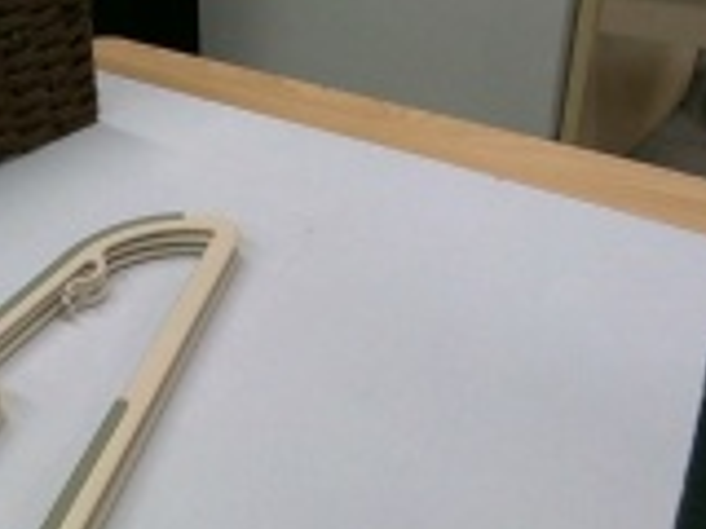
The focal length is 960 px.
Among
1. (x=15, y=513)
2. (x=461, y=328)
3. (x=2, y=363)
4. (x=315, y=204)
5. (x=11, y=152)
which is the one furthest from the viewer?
(x=11, y=152)

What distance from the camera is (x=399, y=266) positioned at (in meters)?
0.441

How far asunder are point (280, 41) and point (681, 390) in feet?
4.820

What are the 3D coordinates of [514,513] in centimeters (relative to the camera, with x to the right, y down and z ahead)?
(4.9, 7.9, 31.7)

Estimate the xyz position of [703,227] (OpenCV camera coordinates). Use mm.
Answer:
(165, -17, 509)

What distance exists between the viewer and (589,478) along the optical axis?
0.333m

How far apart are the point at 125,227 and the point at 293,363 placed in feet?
0.413

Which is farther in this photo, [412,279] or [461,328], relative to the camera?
[412,279]

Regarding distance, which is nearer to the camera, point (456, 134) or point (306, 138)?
point (306, 138)

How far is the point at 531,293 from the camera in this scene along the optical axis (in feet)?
1.392

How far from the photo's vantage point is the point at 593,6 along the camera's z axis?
60.62 inches

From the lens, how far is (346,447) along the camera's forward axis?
34.0 centimetres

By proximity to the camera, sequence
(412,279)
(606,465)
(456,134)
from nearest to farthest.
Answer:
(606,465), (412,279), (456,134)

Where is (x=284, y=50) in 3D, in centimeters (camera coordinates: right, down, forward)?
(-12.8, -38.4, 175.8)

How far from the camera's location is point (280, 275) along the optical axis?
0.432 m

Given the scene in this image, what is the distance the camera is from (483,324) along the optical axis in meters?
0.405

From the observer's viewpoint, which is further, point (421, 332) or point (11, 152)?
point (11, 152)

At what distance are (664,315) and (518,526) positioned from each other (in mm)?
138

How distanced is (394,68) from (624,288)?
51.58 inches

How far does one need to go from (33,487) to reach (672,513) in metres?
0.207

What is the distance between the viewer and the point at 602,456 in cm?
34.1

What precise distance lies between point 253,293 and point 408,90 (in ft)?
4.336

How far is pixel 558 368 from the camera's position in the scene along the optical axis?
1.254ft
